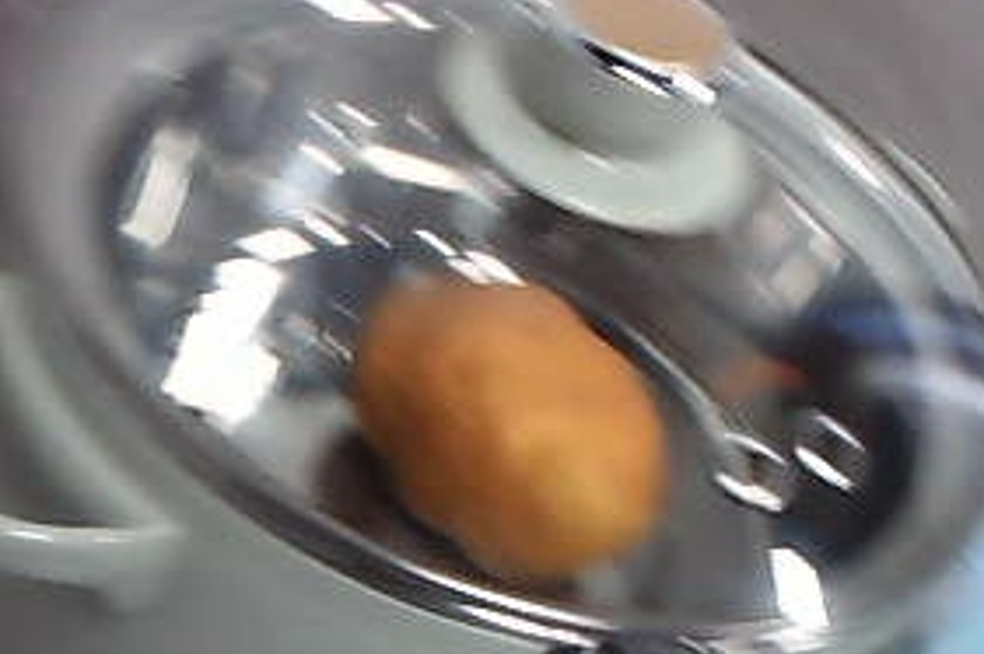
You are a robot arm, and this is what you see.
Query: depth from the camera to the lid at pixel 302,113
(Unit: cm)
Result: 41.3
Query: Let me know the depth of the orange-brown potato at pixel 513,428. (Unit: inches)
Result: 14.3
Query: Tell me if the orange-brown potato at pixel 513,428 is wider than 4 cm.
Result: yes
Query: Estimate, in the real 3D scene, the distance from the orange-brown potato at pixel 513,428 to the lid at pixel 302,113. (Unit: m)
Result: 0.111
